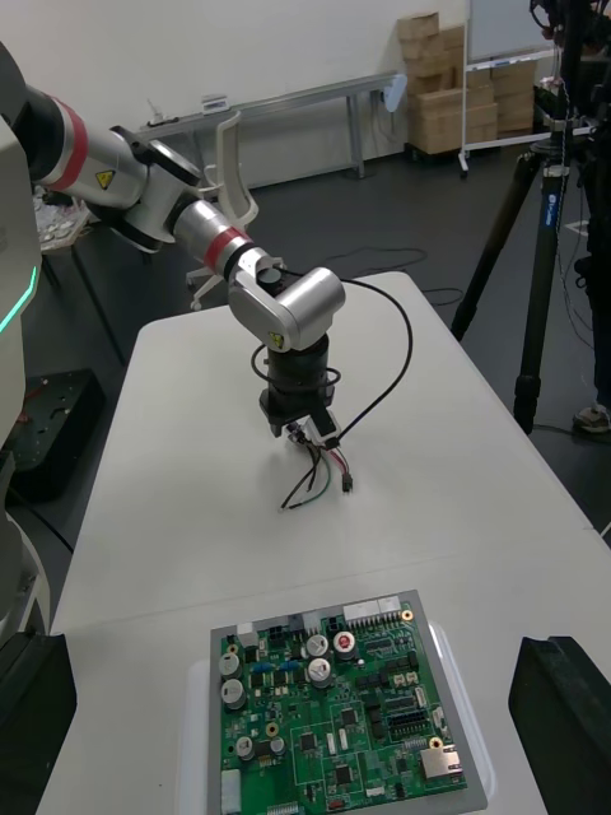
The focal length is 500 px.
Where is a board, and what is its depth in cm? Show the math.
Location: (339, 713)
Edges: (216, 718), (449, 695)
Size in the image = sqrt((449 - 216)^2 + (718 - 695)^2) = 234 px
Physical size: about 18.3 cm
Depth = focal length * physical size / size in the image = 500 * 18.3 / 234 = 39.1 cm
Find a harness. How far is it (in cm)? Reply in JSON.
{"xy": [346, 483], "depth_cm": 76.4}
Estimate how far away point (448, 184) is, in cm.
429.8
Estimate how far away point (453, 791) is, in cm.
33.1
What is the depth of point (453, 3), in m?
4.29
